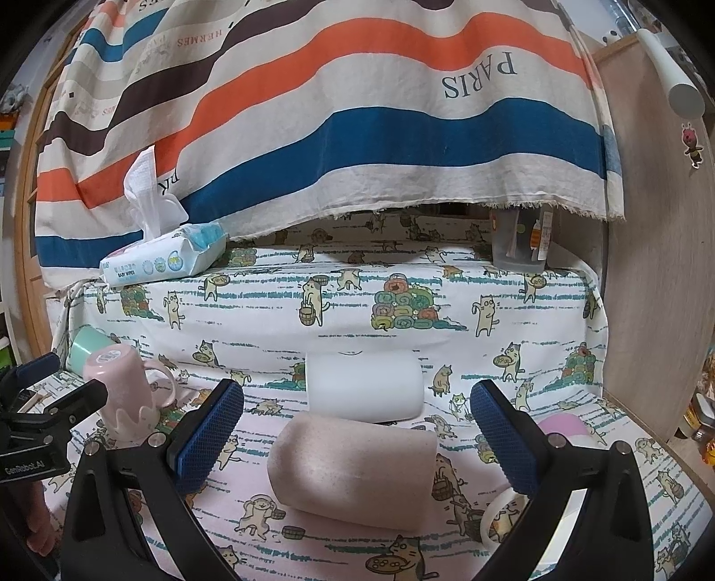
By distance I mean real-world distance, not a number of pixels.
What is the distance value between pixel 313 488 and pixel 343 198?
0.250m

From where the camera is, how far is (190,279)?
12.39 inches

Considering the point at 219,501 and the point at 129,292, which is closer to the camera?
the point at 219,501

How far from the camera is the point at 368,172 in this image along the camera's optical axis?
249mm

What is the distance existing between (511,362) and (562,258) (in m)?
0.181

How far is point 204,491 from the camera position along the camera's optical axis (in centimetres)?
16.7

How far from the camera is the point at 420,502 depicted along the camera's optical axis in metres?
0.126

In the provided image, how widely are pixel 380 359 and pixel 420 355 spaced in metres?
0.079

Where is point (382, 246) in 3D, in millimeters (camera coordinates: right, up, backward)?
(37, 82, -403)

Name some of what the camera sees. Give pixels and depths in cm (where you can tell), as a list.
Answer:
- small cup (502, 513)
- white cup (364, 386): 24.3 cm
- pink lid (560, 424): 15.6 cm
- beige cup (352, 469): 14.2 cm

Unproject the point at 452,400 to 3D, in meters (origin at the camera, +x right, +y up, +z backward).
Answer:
(0.123, -0.126, -0.321)

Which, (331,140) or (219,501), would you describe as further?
(331,140)

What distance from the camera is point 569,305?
29.5 centimetres

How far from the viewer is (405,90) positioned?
234 millimetres

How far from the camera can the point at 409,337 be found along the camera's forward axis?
30.5 cm

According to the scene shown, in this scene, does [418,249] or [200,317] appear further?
[418,249]

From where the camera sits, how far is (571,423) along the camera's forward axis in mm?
152

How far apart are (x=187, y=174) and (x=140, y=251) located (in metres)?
0.141
